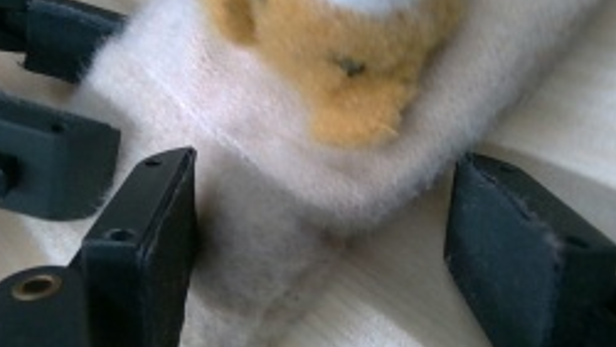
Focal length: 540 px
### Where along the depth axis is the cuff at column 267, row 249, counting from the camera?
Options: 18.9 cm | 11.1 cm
11.1 cm

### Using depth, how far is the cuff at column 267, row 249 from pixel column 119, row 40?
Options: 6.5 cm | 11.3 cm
6.5 cm

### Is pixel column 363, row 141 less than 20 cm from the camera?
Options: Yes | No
Yes

